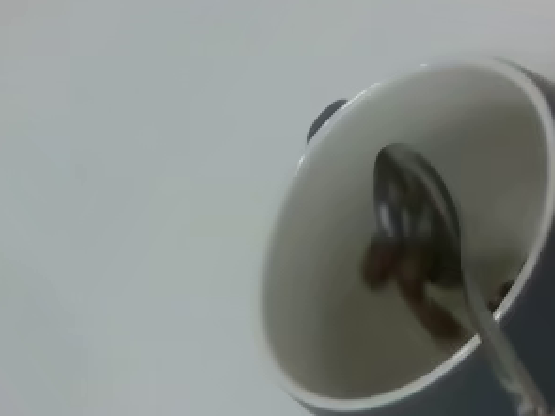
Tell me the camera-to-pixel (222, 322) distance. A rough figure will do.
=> Approximately 16 in.
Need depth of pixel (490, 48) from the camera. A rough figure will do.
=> Approximately 15 in.
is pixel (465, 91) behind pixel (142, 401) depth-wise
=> No
